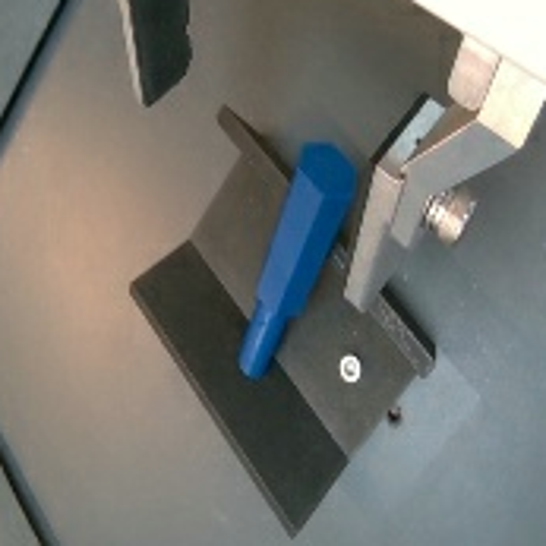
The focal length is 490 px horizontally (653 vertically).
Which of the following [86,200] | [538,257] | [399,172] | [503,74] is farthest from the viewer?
[86,200]

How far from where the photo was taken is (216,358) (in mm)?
240

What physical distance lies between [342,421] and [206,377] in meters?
0.067

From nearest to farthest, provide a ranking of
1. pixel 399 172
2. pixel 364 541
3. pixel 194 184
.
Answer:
pixel 399 172 < pixel 364 541 < pixel 194 184

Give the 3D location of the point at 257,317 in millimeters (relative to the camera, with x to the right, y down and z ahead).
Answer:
(-7, 15, 219)

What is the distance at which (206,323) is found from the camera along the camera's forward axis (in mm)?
247

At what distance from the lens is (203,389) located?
0.230 m

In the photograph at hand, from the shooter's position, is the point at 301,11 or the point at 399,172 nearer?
the point at 399,172

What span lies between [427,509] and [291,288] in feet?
0.359

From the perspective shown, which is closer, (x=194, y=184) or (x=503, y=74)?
(x=503, y=74)

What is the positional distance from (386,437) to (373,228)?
0.154 metres

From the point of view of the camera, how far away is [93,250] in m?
0.295

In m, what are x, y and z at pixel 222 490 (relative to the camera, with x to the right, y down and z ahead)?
(-0.028, 0.089, 0.268)

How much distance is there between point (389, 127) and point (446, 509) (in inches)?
5.37

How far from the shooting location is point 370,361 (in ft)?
0.779

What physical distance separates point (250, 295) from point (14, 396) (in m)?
0.179

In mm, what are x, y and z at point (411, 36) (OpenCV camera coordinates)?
(66, -85, 240)

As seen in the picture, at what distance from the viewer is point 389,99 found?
9.55 inches

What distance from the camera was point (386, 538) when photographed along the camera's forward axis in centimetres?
24.2

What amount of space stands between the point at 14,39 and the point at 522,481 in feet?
1.095

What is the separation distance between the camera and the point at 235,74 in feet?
0.877

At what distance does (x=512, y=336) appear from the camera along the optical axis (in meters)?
0.226

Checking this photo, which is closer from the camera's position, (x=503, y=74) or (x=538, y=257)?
(x=503, y=74)
